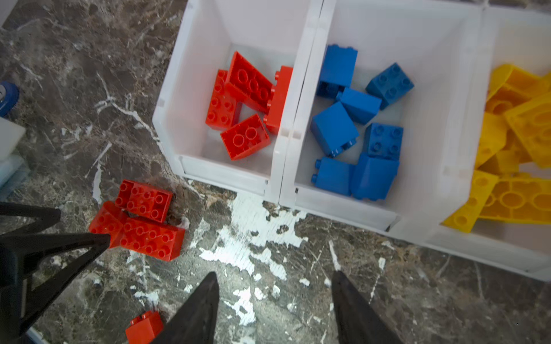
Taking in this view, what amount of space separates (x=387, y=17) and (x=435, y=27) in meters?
0.04

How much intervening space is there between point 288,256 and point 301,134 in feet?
0.45

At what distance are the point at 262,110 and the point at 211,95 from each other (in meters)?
0.06

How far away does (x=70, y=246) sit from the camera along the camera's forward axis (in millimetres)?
154

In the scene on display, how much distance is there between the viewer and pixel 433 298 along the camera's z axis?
0.20m

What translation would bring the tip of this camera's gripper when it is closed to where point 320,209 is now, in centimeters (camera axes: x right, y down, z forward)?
(4.6, -1.7, 9.2)

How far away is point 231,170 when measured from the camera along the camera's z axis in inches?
7.56

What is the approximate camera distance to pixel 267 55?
245 millimetres

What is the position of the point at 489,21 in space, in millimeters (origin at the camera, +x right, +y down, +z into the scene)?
(163, -106, 145)

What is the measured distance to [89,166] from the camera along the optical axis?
259 mm

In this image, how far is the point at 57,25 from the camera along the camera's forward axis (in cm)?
28.8

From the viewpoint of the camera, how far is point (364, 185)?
18.4 cm

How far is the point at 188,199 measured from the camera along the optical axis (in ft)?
0.79

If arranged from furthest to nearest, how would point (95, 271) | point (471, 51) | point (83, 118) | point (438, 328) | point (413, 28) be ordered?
point (83, 118)
point (95, 271)
point (438, 328)
point (413, 28)
point (471, 51)

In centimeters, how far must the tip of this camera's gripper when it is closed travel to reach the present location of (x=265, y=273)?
13.9

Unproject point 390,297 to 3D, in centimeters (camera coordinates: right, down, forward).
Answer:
(12.6, 12.5, 20.6)

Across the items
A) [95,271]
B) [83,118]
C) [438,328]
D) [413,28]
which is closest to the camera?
[413,28]

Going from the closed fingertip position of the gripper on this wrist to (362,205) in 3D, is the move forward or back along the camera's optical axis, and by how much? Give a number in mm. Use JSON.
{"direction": "forward", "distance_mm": 80}

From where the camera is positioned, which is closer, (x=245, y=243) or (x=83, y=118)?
(x=245, y=243)

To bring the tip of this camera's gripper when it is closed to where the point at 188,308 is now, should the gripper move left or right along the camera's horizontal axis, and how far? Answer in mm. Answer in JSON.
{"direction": "left", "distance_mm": 32}

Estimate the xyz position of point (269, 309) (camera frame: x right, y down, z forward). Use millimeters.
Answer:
(-4, 145, 217)

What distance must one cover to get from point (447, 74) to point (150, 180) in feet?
1.05

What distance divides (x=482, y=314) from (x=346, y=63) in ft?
0.91

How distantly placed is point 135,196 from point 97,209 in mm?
75

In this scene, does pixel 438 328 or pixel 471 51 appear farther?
pixel 438 328

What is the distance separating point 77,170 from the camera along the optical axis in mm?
260
